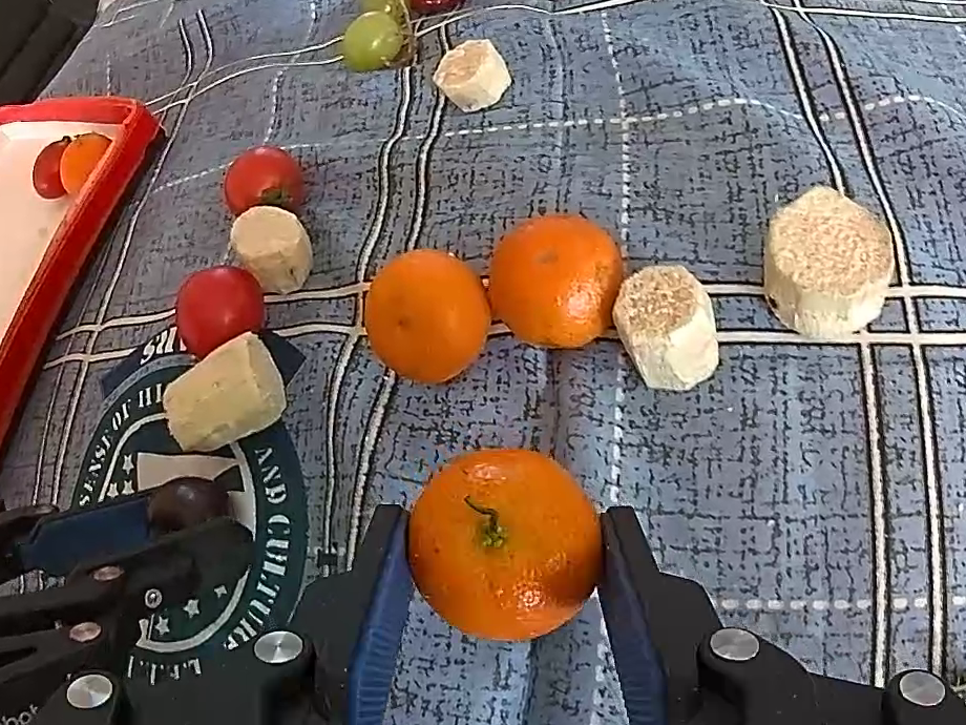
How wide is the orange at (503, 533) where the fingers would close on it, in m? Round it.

0.03 m.

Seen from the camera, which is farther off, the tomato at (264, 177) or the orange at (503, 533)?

The tomato.

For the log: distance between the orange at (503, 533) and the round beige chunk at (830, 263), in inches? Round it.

4 in.

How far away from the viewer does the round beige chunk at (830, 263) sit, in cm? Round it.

14 cm.

